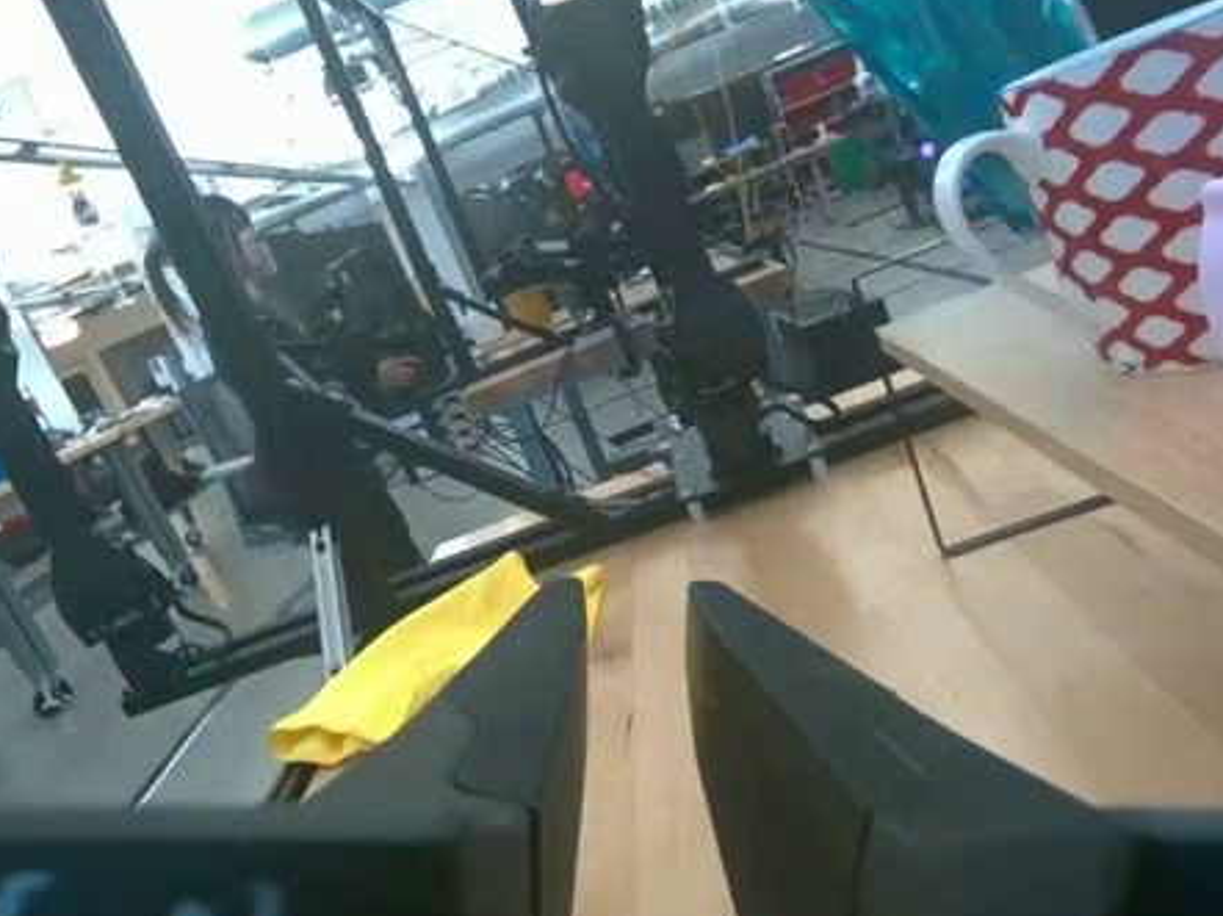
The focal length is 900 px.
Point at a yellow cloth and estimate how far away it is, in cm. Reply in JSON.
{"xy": [413, 660], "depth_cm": 67.9}
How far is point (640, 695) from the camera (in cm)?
53.8
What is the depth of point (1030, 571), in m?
0.497
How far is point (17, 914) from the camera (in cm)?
3.4
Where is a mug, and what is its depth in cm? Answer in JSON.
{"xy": [1146, 112], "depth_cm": 26.9}
